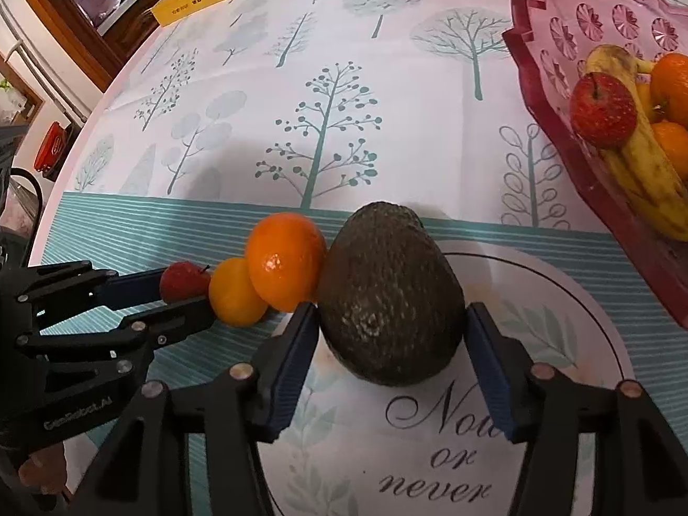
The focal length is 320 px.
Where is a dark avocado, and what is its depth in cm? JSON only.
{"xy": [390, 303], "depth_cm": 9.9}
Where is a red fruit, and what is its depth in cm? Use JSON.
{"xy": [603, 111], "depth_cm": 10.5}
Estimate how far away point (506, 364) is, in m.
0.079
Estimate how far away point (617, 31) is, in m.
0.160
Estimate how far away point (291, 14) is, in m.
0.282
